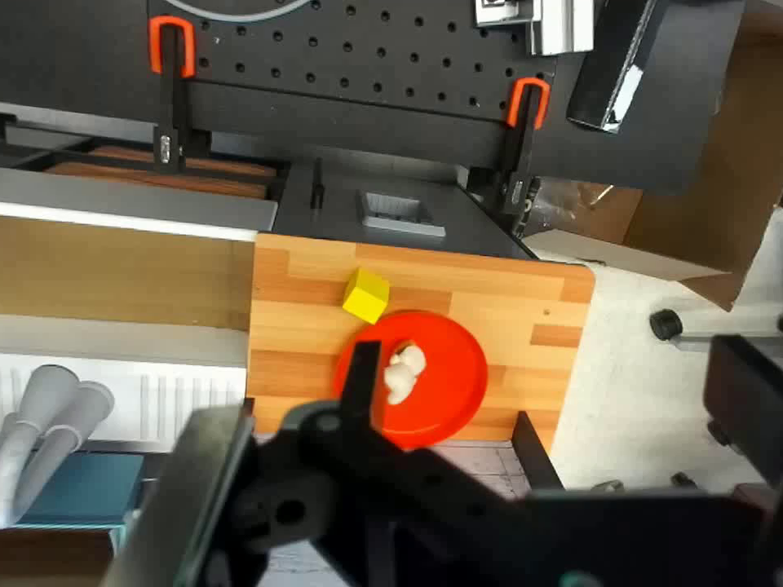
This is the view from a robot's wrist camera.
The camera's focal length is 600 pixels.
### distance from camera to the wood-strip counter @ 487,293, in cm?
About 70.3 cm.

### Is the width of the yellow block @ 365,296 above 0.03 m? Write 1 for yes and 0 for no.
1

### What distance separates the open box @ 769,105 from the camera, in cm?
Somewhere near 99.1 cm.

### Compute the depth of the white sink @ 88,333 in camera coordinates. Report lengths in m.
It's 0.713 m away.

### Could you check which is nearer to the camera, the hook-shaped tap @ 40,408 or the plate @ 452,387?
The nearer one is the hook-shaped tap.

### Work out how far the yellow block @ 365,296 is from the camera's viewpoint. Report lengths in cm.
I'd estimate 63.5 cm.

